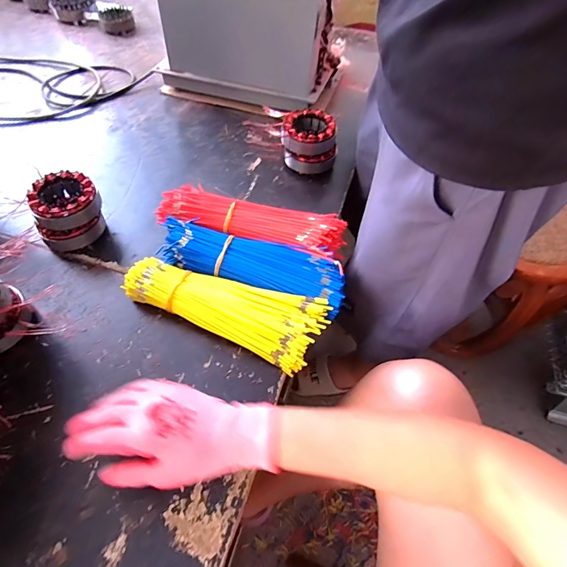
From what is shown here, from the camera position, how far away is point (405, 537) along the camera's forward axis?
1.260 ft

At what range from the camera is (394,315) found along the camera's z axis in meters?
0.50

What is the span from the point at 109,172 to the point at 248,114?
297 mm

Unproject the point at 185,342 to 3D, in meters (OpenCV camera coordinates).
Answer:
(-0.121, 0.073, 0.438)

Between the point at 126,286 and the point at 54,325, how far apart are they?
10.3 centimetres

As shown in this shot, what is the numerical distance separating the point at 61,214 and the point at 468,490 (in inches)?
20.28

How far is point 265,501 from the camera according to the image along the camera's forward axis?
65.4cm

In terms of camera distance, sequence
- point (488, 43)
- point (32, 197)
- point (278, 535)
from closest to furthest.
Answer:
point (488, 43)
point (32, 197)
point (278, 535)

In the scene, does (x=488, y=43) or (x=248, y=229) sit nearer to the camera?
(x=488, y=43)

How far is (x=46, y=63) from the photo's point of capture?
0.80m

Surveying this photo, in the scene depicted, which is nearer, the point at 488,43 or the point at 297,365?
the point at 488,43

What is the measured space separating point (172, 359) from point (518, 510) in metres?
0.34

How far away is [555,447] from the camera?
94.0cm

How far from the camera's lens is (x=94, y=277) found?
483mm

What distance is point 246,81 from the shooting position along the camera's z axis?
2.310ft

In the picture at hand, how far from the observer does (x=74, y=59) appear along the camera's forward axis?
854 millimetres

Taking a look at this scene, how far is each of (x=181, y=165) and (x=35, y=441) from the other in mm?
460

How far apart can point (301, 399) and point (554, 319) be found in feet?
2.21

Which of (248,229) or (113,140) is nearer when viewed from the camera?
(248,229)

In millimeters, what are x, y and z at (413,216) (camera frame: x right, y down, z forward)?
(129, -67, 370)

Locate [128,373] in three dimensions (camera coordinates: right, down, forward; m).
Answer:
(-0.180, 0.105, 0.410)

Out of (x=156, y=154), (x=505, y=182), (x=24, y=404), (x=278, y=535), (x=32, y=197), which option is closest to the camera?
(x=505, y=182)

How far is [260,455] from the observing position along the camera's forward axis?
0.30m
